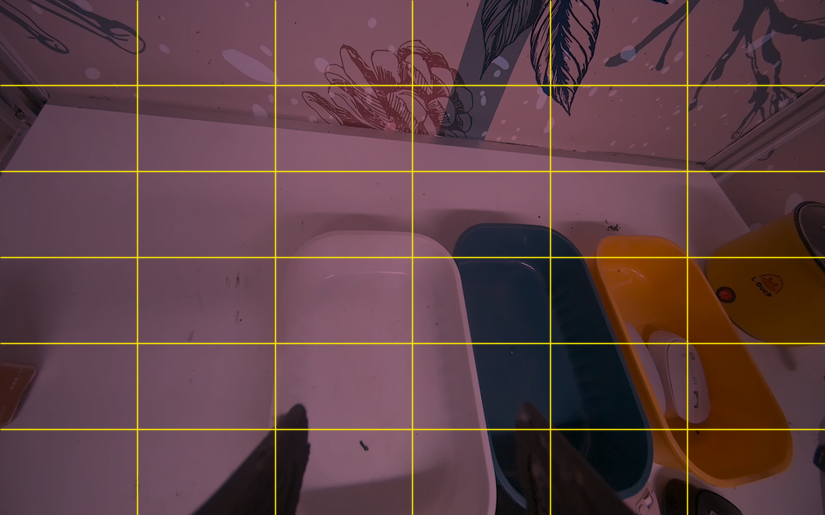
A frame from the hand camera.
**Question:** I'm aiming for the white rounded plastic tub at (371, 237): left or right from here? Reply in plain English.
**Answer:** My answer: left.

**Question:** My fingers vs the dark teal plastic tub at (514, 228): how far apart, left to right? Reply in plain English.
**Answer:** It's 4.8 in to the right.

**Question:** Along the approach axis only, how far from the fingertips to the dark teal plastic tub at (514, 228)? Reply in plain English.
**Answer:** It's 9.9 in.

